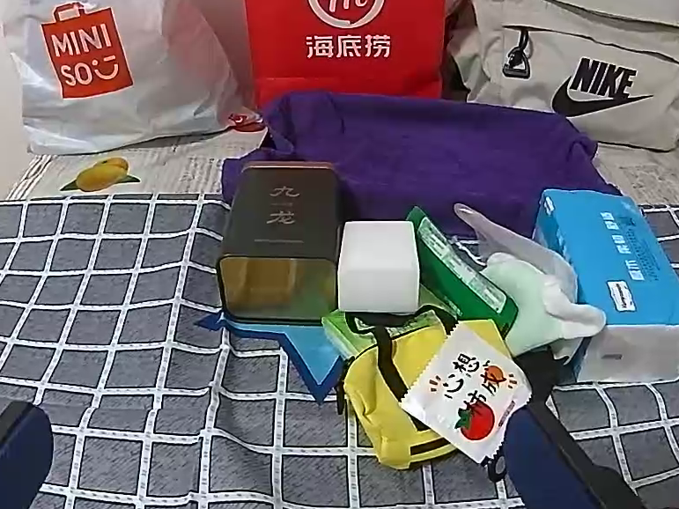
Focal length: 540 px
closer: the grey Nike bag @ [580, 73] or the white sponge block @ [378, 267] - the white sponge block
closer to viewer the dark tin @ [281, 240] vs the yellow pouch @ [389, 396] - the yellow pouch
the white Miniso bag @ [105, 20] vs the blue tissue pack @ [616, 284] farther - the white Miniso bag
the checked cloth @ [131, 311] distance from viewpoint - 390 mm
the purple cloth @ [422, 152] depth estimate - 551 mm
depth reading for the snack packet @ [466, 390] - 285 mm
